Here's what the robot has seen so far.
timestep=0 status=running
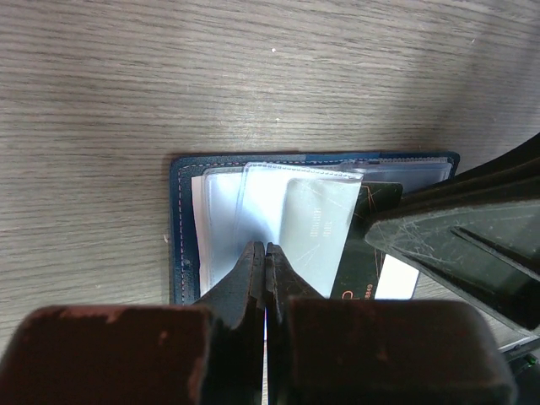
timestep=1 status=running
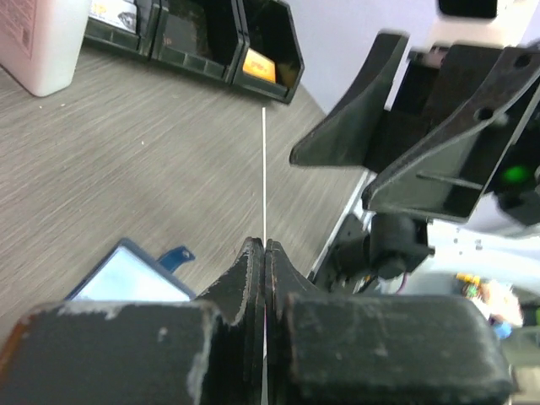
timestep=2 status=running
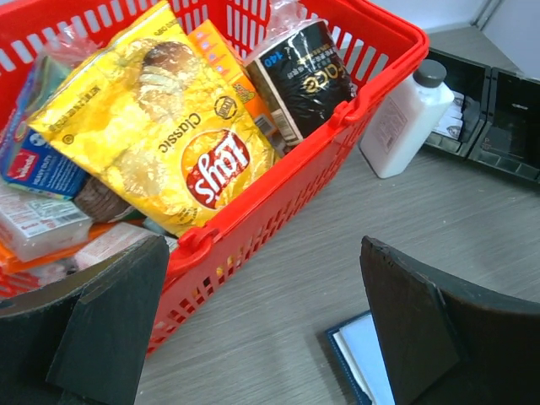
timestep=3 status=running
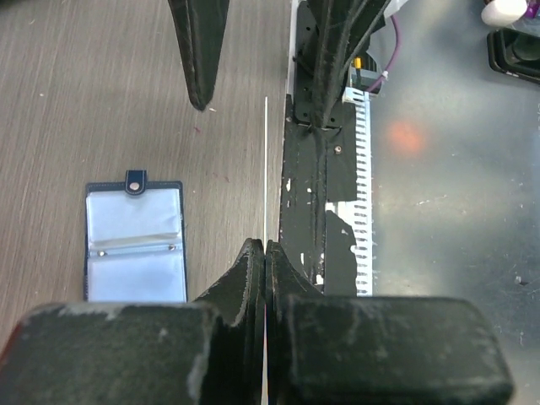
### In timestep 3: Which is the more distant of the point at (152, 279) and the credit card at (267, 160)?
the credit card at (267, 160)

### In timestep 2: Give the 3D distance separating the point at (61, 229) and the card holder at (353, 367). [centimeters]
32.9 cm

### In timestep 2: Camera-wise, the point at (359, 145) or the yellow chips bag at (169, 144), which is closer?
the yellow chips bag at (169, 144)

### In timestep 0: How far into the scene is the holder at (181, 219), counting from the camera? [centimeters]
13.2 cm

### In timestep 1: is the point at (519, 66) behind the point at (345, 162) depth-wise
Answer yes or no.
no

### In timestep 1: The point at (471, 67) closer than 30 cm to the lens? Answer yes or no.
yes

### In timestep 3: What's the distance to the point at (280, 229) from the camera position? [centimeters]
41.1 cm

